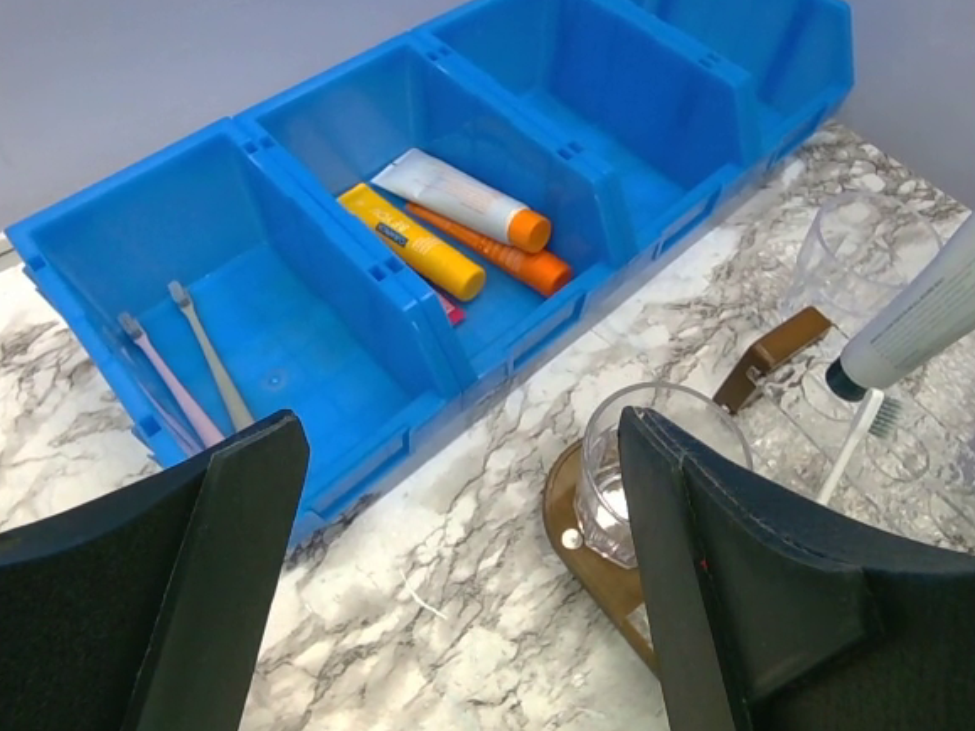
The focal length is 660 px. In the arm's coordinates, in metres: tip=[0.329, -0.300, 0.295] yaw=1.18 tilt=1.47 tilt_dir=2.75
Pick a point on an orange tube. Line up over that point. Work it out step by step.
Orange tube: pixel (541, 272)
Spot straight below the gripper: (459, 641)
Gap right in the picture ≈ 0.055 m
Gap up in the picture ≈ 0.243 m
Picture right, in the arm's axes = (cos(yaw), sin(yaw)) = (cos(1.18), sin(1.18)) = (0.381, 0.925)
Picture up, in the arm's axes = (-sin(yaw), cos(yaw)) = (-0.925, 0.381)
Move = gap right × picture right + gap up × picture up = 0.055 × (0.381, 0.925) + 0.243 × (-0.925, 0.381) = (-0.204, 0.143) m
Goal = tip + move = (0.329, -0.300) + (-0.204, 0.143) = (0.125, -0.157) m
Length of the move = √((-0.204)² + 0.143²) = 0.249 m
Lined up before moving (within 0.02 m)? 0.249 ≥ 0.02, so no
